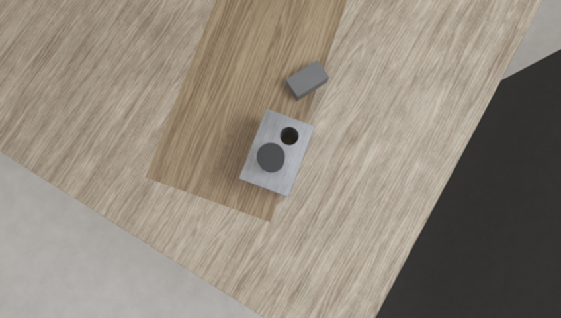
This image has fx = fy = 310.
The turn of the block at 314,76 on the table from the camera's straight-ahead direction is 58°.
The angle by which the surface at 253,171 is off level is 0°.
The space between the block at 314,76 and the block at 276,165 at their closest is 49 millimeters.
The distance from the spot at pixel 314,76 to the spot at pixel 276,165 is 186 millimeters.
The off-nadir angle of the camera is 7°.
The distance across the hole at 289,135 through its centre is 27 millimeters.
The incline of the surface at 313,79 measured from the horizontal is 0°.
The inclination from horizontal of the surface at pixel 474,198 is 90°.
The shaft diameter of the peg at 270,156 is 37 millimeters.
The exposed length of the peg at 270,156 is 32 millimeters.
